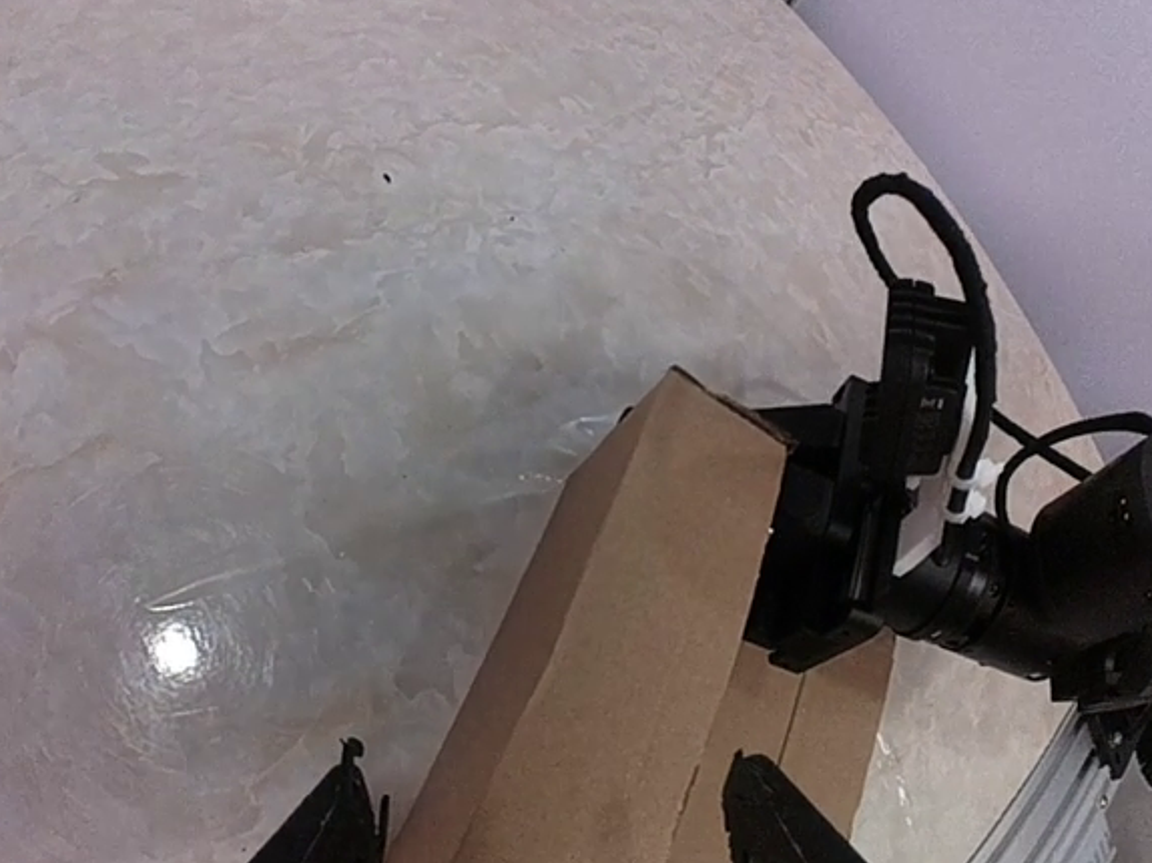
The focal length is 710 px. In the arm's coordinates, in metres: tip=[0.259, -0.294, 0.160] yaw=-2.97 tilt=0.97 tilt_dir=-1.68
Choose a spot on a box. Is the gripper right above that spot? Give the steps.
Box: at (568, 803)
Where the gripper would land: (381, 777)
Gap right in the picture ~ 0.029 m
Gap up in the picture ~ -0.005 m
Picture right, in the arm's axes = (cos(yaw), sin(yaw)) = (cos(-2.97), sin(-2.97)) = (-0.985, -0.171)
Picture up, in the arm's axes = (-sin(yaw), cos(yaw)) = (0.171, -0.985)
Move = gap right * picture right + gap up * picture up = 0.029 * (-0.985, -0.171) + (-0.005) * (0.171, -0.985) = (-0.029, 0.000) m
Goal = tip + move = (0.259, -0.294) + (-0.029, 0.000) = (0.230, -0.294) m
Length of the move = sqrt((-0.029)**2 + 0.000**2) = 0.029 m
Lined up (within 0.02 m)? 0.029 >= 0.02, so no
